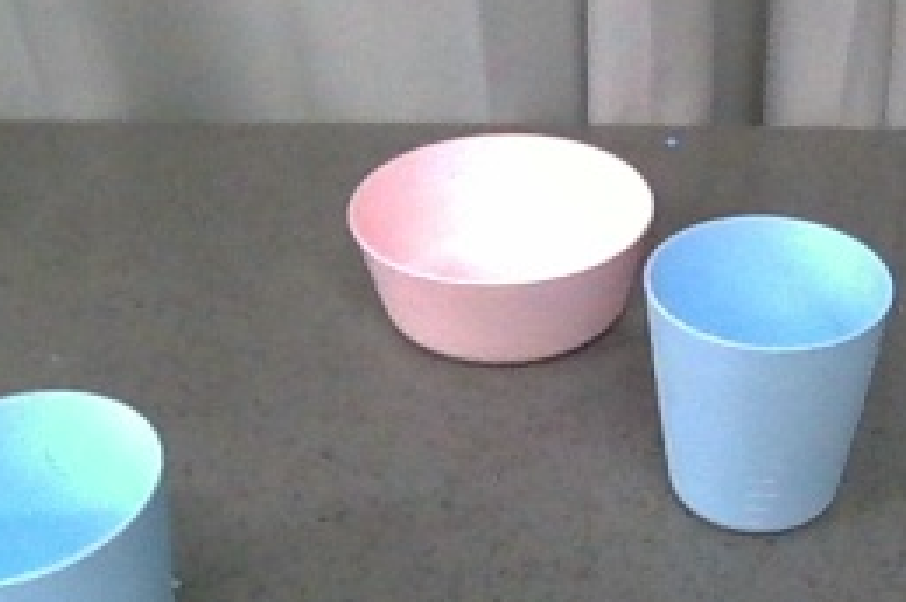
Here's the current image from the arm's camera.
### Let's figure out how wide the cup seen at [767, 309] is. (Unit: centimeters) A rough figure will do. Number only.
7

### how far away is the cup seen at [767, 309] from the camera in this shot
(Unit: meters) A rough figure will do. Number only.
0.48

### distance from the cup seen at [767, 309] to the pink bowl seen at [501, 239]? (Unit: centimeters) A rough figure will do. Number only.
17

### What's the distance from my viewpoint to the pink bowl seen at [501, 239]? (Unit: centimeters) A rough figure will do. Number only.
60

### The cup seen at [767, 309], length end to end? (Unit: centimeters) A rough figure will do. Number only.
10

